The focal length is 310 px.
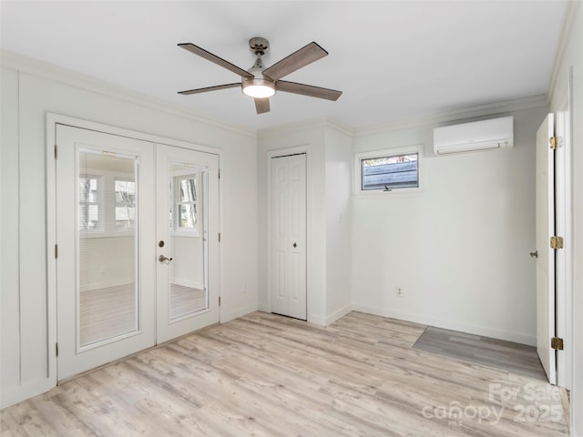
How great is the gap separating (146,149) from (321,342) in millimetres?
2754

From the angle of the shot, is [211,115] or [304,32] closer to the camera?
[304,32]

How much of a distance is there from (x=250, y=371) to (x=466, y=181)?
3.10m

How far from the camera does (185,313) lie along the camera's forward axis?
142 inches

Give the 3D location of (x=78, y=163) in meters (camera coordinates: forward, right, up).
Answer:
(2.71, -1.86, 0.48)

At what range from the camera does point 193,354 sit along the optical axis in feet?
10.2

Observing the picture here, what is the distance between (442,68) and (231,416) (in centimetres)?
318

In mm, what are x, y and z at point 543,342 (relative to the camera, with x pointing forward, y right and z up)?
(2740, 2217, -1095)

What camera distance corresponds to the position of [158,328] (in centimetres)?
332

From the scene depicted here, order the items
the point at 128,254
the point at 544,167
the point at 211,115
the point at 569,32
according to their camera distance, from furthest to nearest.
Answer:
the point at 211,115 > the point at 128,254 > the point at 544,167 > the point at 569,32

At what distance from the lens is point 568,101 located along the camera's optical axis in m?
1.99

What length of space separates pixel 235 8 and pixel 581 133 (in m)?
2.06

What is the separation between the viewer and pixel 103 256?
2896mm

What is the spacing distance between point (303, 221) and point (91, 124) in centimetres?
251

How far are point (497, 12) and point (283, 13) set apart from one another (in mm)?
1310

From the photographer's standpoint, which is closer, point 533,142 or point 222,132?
point 533,142

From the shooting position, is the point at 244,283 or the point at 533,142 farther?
the point at 244,283

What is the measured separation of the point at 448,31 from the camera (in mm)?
2096

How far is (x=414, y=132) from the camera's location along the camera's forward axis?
3.96 metres

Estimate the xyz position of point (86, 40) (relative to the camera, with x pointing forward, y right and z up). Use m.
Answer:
(2.18, -1.43, 1.25)

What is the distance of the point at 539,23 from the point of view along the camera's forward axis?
78.7 inches

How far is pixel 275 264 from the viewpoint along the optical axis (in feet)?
14.4

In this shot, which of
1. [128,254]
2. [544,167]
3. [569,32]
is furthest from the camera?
[128,254]
